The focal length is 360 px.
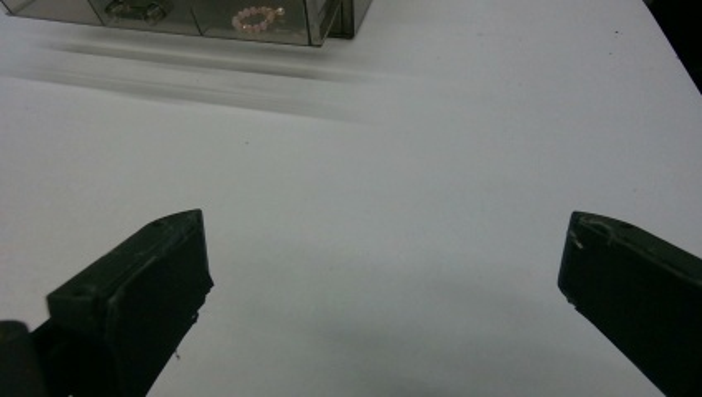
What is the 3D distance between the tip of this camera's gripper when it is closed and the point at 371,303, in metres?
0.049

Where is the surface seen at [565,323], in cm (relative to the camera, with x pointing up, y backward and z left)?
(-4.9, -13.8, -8.3)

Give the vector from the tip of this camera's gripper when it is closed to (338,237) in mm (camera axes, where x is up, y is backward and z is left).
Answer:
(-12, -53, 14)

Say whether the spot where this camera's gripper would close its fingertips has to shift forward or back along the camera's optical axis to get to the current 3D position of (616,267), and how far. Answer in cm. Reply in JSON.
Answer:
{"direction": "back", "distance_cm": 4.0}

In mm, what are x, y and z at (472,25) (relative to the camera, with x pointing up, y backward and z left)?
(141, -292, -100)

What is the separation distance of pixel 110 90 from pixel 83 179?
0.284 feet

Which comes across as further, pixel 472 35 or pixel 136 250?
pixel 472 35

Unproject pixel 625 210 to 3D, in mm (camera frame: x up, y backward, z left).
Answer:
(-6, -171, -132)

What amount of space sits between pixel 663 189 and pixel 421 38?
18.7 cm

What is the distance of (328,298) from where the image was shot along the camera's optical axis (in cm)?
14.7

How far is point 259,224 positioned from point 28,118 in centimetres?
18.2

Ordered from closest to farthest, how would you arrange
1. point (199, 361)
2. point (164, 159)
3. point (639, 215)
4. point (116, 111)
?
point (199, 361), point (639, 215), point (164, 159), point (116, 111)

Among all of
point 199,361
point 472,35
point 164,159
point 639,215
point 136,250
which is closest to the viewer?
point 136,250

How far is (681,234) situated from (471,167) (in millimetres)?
97

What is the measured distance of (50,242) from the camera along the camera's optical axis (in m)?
0.168

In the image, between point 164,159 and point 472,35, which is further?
point 472,35

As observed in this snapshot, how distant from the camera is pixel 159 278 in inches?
2.60

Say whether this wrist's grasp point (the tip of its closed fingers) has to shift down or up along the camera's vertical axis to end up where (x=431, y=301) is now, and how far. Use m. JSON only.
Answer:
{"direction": "down", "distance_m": 0.036}

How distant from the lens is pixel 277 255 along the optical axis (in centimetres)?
16.1

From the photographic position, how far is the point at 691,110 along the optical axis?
0.216m

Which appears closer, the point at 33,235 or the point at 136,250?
the point at 136,250

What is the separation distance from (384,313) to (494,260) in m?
0.054

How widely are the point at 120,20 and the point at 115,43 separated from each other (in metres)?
0.079

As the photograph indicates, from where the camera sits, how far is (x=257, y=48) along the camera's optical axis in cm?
27.6

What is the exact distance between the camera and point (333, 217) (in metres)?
0.173

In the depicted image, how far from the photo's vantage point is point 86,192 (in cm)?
18.7

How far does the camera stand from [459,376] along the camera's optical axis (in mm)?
128
